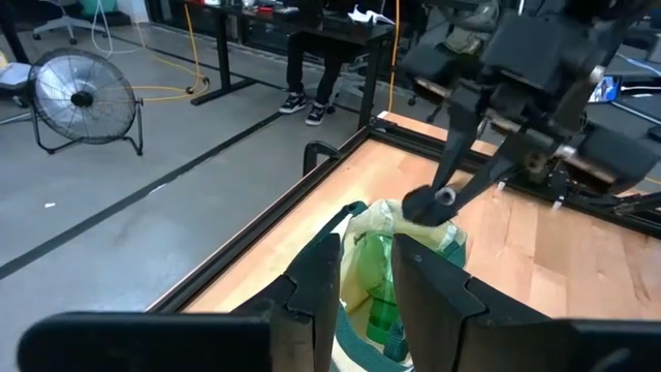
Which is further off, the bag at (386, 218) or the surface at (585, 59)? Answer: bag at (386, 218)
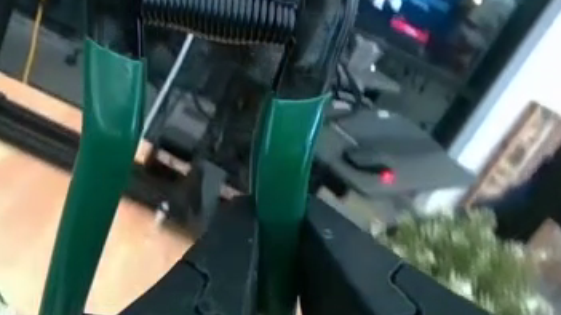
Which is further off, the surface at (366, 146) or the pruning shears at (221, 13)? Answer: surface at (366, 146)
